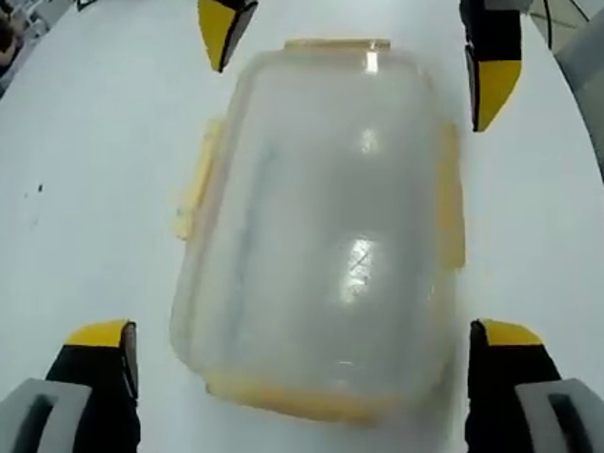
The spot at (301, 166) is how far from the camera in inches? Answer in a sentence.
The spot at (301, 166) lies at roughly 8.1 inches from the camera.
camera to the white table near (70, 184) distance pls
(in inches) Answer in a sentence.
Measured from the camera, the white table near (70, 184) is 10.4 inches away.
